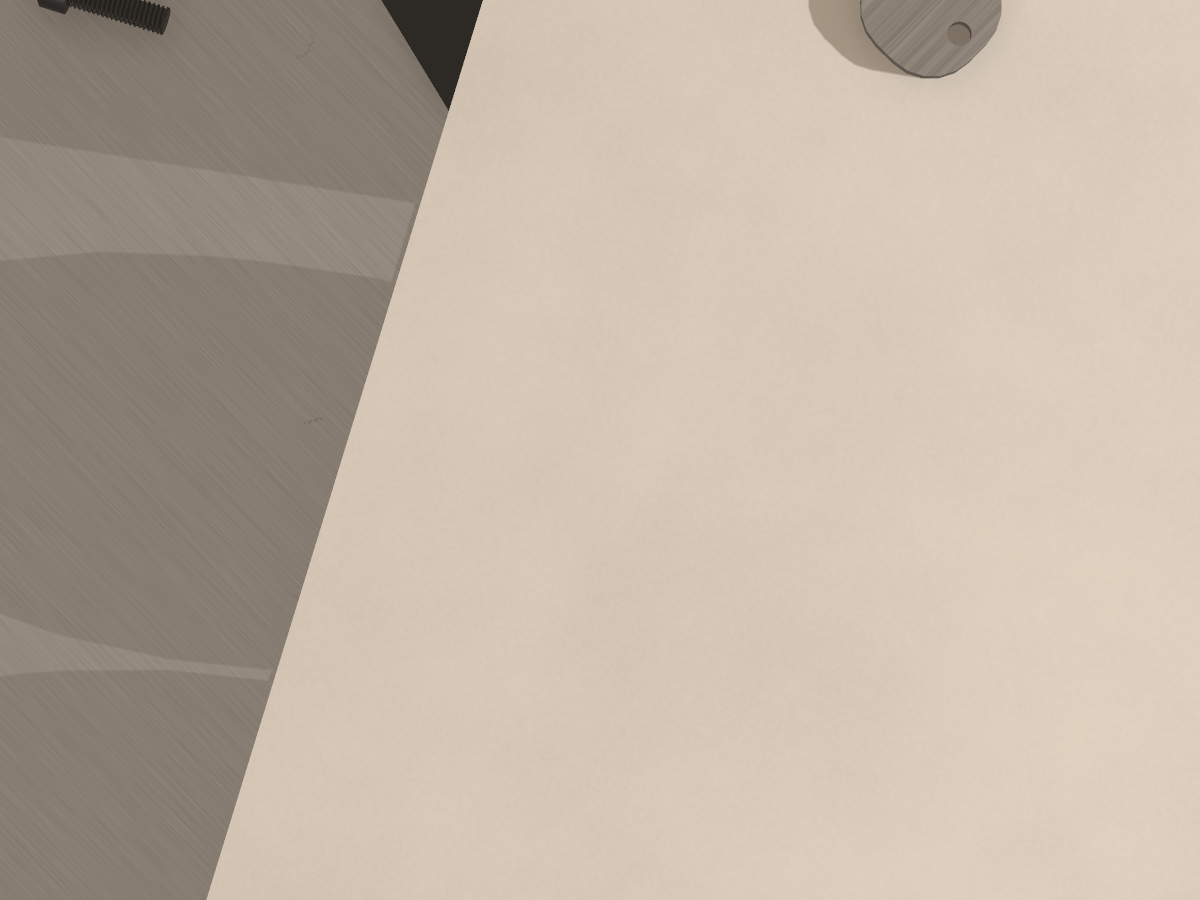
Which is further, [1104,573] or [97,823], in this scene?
[97,823]

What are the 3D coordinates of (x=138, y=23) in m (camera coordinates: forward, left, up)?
(0.942, 0.092, 0.085)

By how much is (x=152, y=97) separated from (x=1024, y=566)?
25.3 cm

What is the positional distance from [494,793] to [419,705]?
0.02 metres

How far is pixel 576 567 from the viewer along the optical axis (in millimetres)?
771

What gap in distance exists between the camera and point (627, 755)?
0.77 m

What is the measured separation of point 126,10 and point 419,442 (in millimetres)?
200

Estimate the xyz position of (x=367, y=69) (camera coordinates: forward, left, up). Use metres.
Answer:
(0.947, 0.047, 0.076)

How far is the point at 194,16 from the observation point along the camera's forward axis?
37.30 inches

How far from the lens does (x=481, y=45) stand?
776 millimetres

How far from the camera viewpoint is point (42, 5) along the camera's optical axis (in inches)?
37.06

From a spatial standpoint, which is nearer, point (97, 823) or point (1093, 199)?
point (1093, 199)

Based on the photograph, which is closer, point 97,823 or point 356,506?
point 356,506

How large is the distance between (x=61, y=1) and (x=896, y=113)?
0.748 ft

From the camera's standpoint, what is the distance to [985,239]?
77.4 centimetres

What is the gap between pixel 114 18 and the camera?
0.94 meters

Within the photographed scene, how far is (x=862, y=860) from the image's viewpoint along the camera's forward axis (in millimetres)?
768

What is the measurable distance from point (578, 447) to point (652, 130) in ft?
0.17

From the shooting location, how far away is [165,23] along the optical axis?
94.2 cm

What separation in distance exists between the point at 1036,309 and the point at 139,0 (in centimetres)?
24.3

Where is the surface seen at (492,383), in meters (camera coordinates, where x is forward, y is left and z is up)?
(0.773, 0.018, 0.011)
